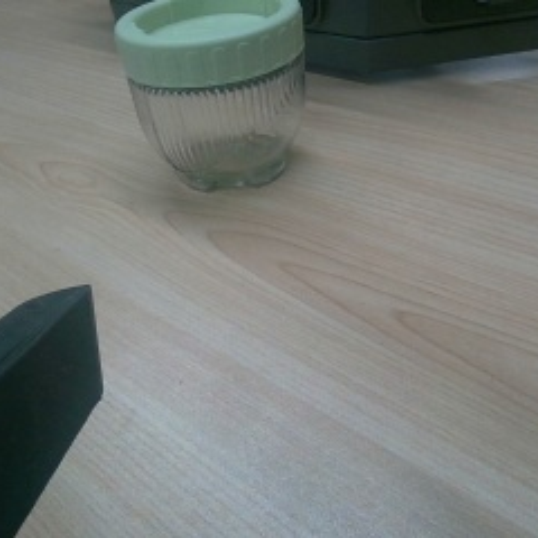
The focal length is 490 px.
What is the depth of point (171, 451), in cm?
13.9
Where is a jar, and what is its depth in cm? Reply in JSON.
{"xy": [216, 90], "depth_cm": 18.8}
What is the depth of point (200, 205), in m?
0.229
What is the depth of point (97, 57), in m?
0.396
